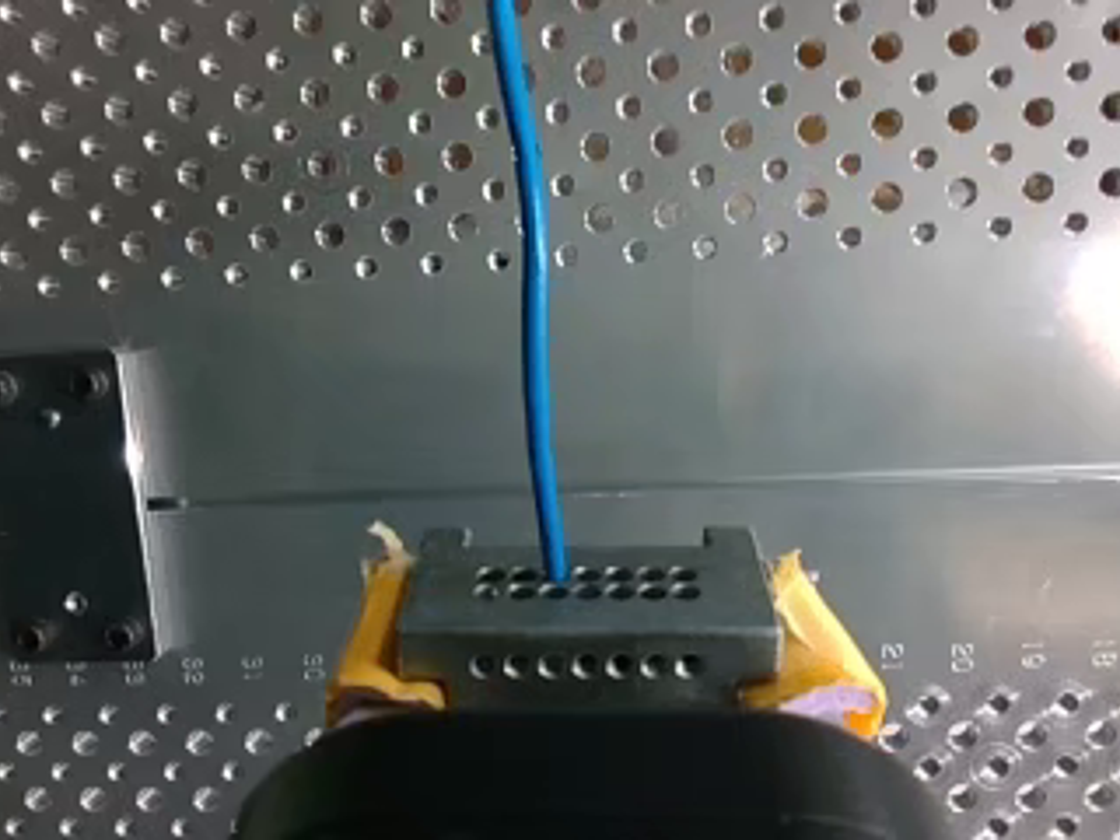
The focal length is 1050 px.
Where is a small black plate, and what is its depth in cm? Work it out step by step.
Pixel: (68, 509)
Edge pixels: (45, 356), (72, 659)
Span in pixels = sqrt((72 - 45)^2 + (659 - 356)^2) = 304 px
Physical span: about 9.7 cm
Distance from the camera = focal length * physical span / span in pixels = 1050 * 9.7 / 304 = 33.5 cm
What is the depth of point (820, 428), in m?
0.307
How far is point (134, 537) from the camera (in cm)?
33.1
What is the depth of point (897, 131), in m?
0.293
